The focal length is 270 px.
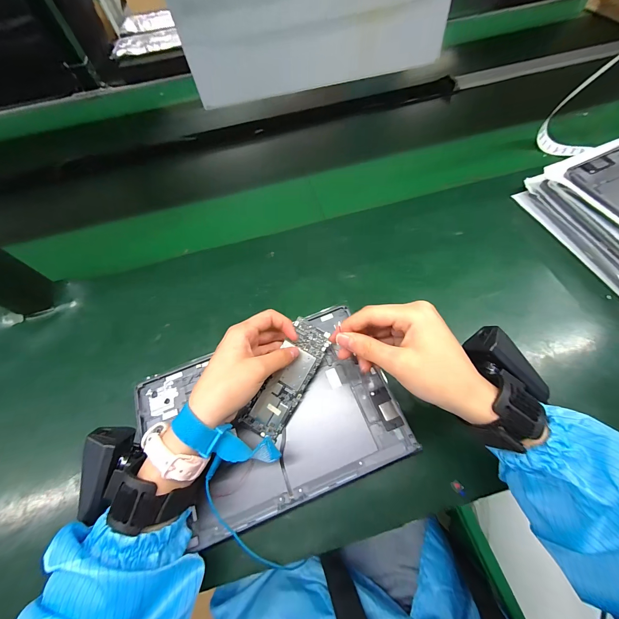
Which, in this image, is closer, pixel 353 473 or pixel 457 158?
pixel 353 473

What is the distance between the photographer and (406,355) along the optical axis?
0.199m

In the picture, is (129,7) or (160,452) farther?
(129,7)

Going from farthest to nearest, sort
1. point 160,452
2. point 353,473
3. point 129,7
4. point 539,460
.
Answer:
point 129,7 > point 353,473 > point 160,452 > point 539,460

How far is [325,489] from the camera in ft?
0.822

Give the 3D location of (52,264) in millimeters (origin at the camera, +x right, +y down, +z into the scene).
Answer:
(-366, -64, 391)

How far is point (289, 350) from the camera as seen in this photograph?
0.874 ft

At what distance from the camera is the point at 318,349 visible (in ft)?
0.951

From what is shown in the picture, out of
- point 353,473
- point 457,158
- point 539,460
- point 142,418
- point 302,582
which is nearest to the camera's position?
point 539,460

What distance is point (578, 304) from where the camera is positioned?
38.6cm

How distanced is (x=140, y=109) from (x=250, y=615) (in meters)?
1.035

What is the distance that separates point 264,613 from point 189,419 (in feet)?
0.976

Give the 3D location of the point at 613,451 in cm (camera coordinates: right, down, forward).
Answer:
(19.8, 9.3, 17.9)

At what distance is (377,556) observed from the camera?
0.373 meters

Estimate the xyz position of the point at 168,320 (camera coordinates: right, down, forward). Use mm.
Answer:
(-187, 14, 365)

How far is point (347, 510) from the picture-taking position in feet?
0.894

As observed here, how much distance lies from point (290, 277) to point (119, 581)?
32.5cm

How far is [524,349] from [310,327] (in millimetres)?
393

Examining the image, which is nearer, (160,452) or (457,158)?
(160,452)

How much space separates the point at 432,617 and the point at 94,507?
1.261 ft

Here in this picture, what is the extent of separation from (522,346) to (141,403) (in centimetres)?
56.3

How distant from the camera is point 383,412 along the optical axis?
10.94 inches

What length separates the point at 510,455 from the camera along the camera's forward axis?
199mm
